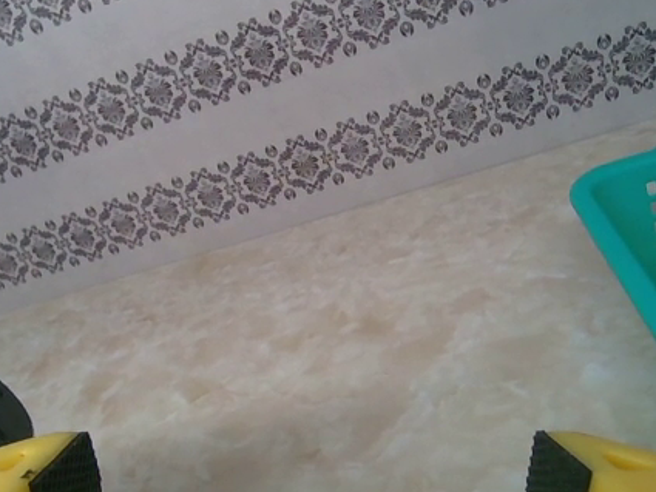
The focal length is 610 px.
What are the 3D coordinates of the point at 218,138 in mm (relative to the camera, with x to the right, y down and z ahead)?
(-122, -120, 670)

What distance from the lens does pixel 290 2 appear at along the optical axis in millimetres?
593

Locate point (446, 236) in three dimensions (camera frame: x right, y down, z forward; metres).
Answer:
(0.114, -0.009, 0.591)

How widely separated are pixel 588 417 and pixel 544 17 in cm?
39.6

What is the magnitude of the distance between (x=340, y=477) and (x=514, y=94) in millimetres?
428

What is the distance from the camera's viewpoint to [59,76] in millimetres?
641

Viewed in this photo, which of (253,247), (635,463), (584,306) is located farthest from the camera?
(253,247)

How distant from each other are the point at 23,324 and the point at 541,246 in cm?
62.6

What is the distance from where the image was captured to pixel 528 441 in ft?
1.22

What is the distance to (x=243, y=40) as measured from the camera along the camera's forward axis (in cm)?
61.4

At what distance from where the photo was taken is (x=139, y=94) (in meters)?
0.65

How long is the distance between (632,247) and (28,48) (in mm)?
602

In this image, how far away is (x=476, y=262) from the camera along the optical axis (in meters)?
0.54

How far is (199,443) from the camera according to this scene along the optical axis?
0.47 metres

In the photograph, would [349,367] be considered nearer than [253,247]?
Yes

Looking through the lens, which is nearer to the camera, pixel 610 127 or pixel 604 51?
pixel 604 51

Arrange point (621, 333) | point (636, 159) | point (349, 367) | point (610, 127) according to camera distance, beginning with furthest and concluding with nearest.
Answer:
point (610, 127) → point (349, 367) → point (621, 333) → point (636, 159)

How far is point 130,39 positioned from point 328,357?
385 mm

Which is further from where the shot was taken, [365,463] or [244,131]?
[244,131]

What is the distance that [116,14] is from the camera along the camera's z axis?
0.60 m

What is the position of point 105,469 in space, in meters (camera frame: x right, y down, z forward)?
(-0.179, 0.180, 0.483)

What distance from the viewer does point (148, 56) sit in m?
0.63

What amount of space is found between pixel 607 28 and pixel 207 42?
397 millimetres
